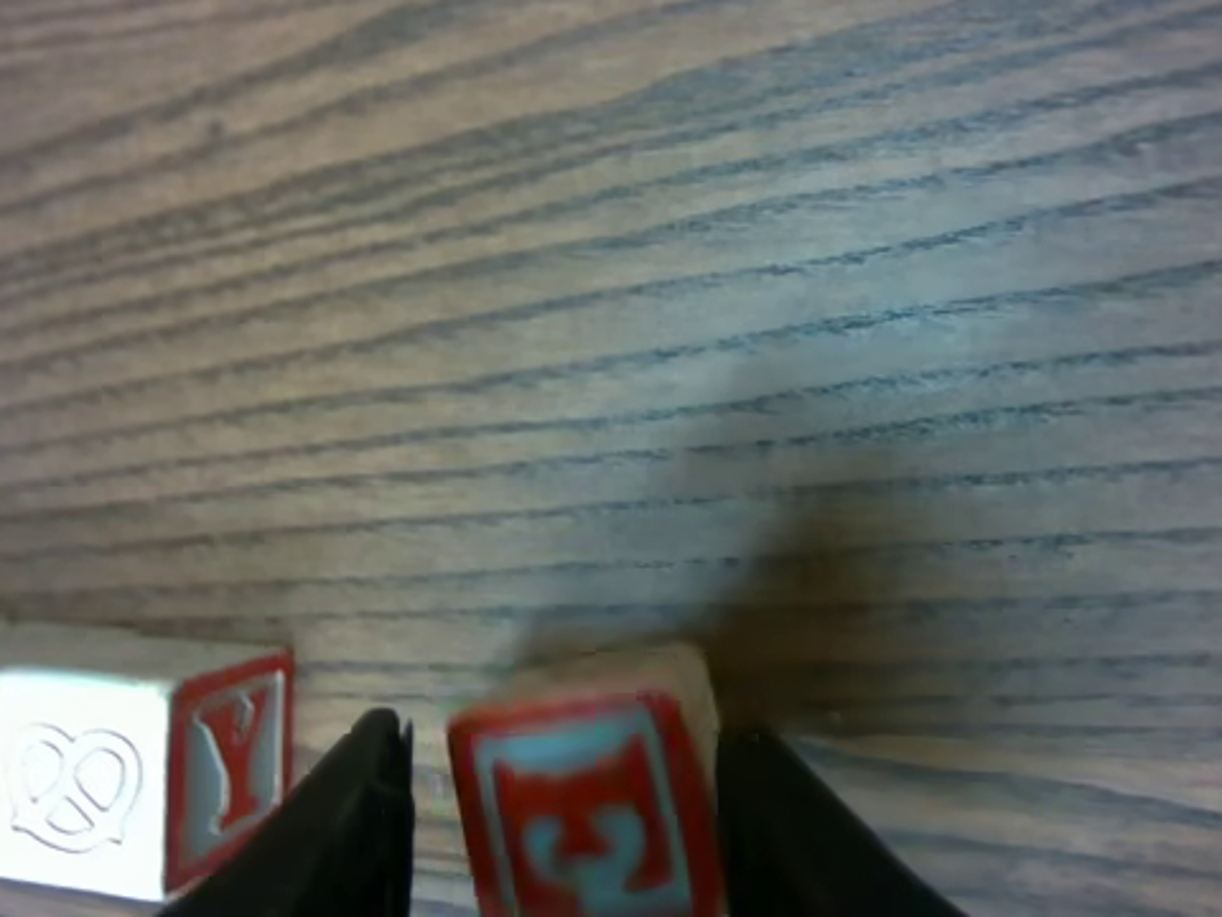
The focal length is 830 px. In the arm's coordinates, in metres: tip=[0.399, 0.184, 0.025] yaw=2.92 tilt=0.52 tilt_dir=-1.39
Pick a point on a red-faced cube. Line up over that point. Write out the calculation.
Red-faced cube: at (581, 755)
Where the gripper would land: (586, 758)
Error right in the picture ~ 0.002 m
Error up in the picture ~ 0.005 m
Picture right, in the arm's axes = (cos(yaw), sin(yaw)) = (cos(2.92), sin(2.92)) = (-0.976, 0.220)
Picture up, in the arm's axes = (-sin(yaw), cos(yaw)) = (-0.220, -0.976)
Move = error right * picture right + error up * picture up = 0.002 * (-0.976, 0.220) + 0.005 * (-0.220, -0.976) = (-0.003, -0.004) m
Target = tip + move = (0.399, 0.184) + (-0.003, -0.004) = (0.396, 0.180) m
Length of the move = sqrt((-0.003)**2 + (-0.004)**2) = 0.005 m
Already lined up (within 0.02 m)? 0.005 < 0.02, so yes
